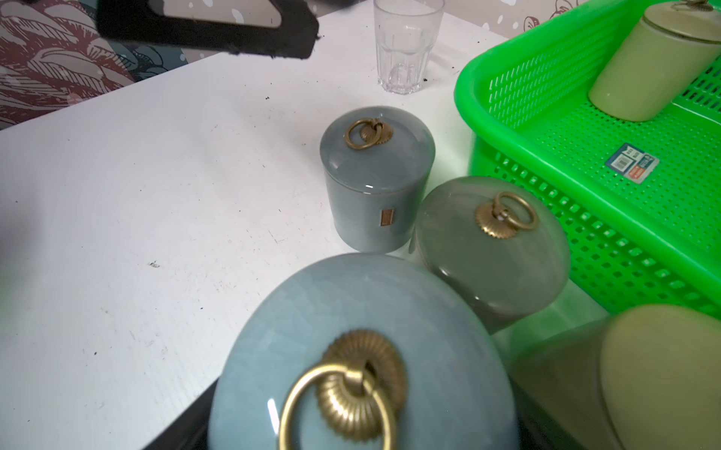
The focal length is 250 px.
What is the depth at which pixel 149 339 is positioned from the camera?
7.50 inches

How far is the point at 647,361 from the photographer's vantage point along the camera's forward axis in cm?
9.9

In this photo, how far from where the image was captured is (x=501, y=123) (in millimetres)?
163

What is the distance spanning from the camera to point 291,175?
0.27 m

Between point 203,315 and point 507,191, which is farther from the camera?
point 203,315

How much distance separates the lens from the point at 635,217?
0.12 meters

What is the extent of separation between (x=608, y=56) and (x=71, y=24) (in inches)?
28.20

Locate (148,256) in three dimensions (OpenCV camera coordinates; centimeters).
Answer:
(-19.1, 2.8, 22.6)

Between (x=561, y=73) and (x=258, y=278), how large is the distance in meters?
0.37

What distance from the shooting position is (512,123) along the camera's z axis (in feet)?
0.89

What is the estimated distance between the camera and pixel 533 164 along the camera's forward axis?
15.0 centimetres

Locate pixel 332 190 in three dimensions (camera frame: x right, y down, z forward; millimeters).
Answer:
(-20, -21, 177)

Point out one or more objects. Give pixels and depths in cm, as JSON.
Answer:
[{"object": "pale blue canister", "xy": [312, 330], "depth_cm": 6.5}]

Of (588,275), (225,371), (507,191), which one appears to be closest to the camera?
(225,371)

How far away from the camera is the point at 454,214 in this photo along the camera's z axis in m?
0.14

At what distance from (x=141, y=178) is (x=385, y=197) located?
0.28 meters

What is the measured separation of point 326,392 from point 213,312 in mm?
184

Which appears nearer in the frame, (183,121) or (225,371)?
(225,371)
